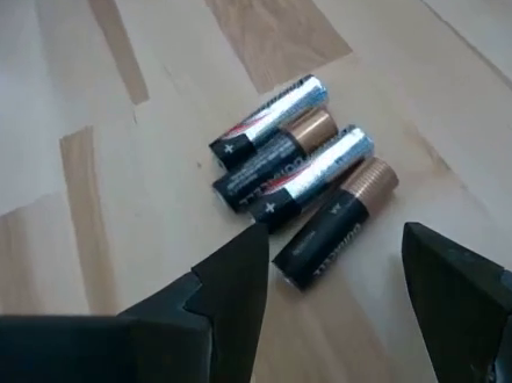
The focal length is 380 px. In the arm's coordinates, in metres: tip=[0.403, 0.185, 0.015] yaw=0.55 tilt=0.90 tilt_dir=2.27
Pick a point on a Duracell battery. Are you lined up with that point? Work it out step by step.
Duracell battery: at (319, 241)
Spot straight below the gripper: (336, 249)
Offset right in the image ≈ -0.004 m
Offset up in the image ≈ 0.003 m
Image right, in the arm's axes = (cos(yaw), sin(yaw)) = (cos(0.55), sin(0.55)) = (0.853, 0.523)
Image up, in the arm's axes = (-sin(yaw), cos(yaw)) = (-0.523, 0.853)
Move = offset right × image right + offset up × image up = -0.004 × (0.853, 0.523) + 0.003 × (-0.523, 0.853) = (-0.005, 0.000) m
New position = tip + move = (0.403, 0.185) + (-0.005, 0.000) = (0.398, 0.185) m
Distance to move = √((-0.005)² + 0.000²) = 0.005 m
Lined up (within 0.02 m)? 0.005 < 0.02, so yes
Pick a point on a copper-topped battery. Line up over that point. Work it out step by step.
Copper-topped battery: at (370, 183)
Spot straight below the gripper: (336, 249)
Offset right in the image ≈ 0.013 m
Offset up in the image ≈ 0.021 m
Image right, in the arm's axes = (cos(yaw), sin(yaw)) = (cos(0.55), sin(0.55)) = (0.853, 0.523)
Image up, in the arm's axes = (-sin(yaw), cos(yaw)) = (-0.523, 0.853)
Move = offset right × image right + offset up × image up = 0.013 × (0.853, 0.523) + 0.021 × (-0.523, 0.853) = (0.000, 0.025) m
New position = tip + move = (0.403, 0.185) + (0.000, 0.025) = (0.403, 0.210) m
Distance to move = √(0.000² + 0.025²) = 0.025 m
Lined up already (within 0.02 m)? 0.025 ≥ 0.02, so no
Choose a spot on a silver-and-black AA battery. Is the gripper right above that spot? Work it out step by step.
Silver-and-black AA battery: at (235, 146)
Spot straight below the gripper: (336, 249)
Offset right in the image ≈ -0.033 m
Offset up in the image ≈ 0.039 m
Image right, in the arm's axes = (cos(yaw), sin(yaw)) = (cos(0.55), sin(0.55)) = (0.853, 0.523)
Image up, in the arm's axes = (-sin(yaw), cos(yaw)) = (-0.523, 0.853)
Move = offset right × image right + offset up × image up = -0.033 × (0.853, 0.523) + 0.039 × (-0.523, 0.853) = (-0.049, 0.016) m
New position = tip + move = (0.403, 0.185) + (-0.049, 0.016) = (0.354, 0.201) m
Distance to move = √((-0.049)² + 0.016²) = 0.052 m
Lined up (within 0.02 m)? 0.052 ≥ 0.02, so no
